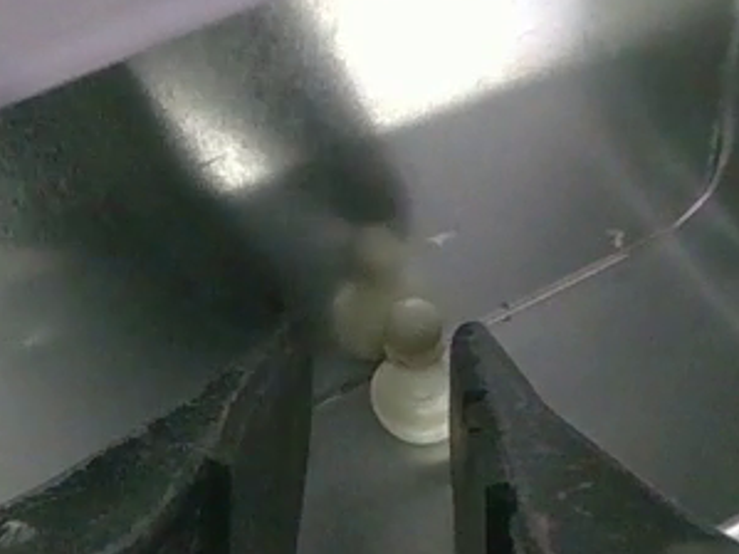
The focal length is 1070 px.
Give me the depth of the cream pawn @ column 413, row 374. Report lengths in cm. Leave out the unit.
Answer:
16.0
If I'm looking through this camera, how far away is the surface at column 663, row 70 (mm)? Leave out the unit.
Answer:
142
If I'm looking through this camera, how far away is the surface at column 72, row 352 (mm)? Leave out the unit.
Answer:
138
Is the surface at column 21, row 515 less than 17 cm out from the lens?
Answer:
yep
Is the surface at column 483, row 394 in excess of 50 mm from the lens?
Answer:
yep
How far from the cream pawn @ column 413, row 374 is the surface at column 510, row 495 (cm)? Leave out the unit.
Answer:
7.5
